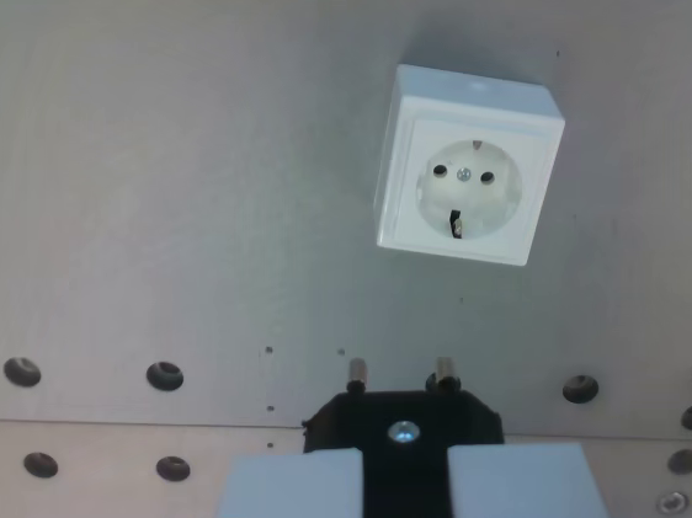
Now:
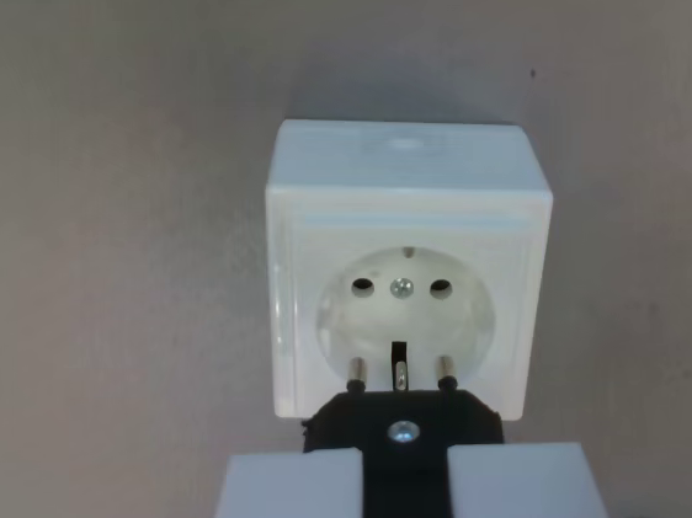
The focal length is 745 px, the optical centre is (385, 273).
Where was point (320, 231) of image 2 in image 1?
[430, 126]
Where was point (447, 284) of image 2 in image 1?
[491, 176]
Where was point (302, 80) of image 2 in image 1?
[413, 40]
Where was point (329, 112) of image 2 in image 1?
[426, 63]
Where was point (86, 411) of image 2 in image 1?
[227, 250]
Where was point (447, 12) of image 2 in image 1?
[510, 8]
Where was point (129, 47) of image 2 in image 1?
[310, 5]
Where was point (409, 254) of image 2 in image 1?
[477, 146]
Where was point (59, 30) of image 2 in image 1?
out of view
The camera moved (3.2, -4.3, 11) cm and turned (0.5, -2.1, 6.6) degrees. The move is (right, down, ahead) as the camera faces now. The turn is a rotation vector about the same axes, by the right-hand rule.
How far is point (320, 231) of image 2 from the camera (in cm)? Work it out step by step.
Same point in image 1: (430, 126)
Lens distortion: small
Without the rotation = (430, 126) rotated by (-0.5, 2.1, -6.6) degrees = (440, 127)
Disparity in x = 440 − 320 = 120 px
Pixels from centre = 440 − 385 = 55 px
Depth = (focal length × move right − pixels from centre × move ahead) / disparity = (745 × 3.2 − 55 × 11) / 120 = (2384 − 605) / 120 = 1779 / 120 = 14.8 cm
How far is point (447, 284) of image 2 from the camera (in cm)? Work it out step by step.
Same point in image 1: (491, 176)
Lens distortion: small
Without the rotation = (491, 176) rotated by (-0.5, 2.1, -6.6) degrees = (507, 169)
Disparity in y = 169 − 284 = -115 px
Pixels from centre = 169 − 273 = -104 px
Depth = (focal length × move down − pixels from centre × move ahead) / disparity = (745 × (-4.3) − (-104) × 11) / (-115) = (-3203.5 − (-1144)) / (-115) = -2059.5 / (-115) = 17.9 cm
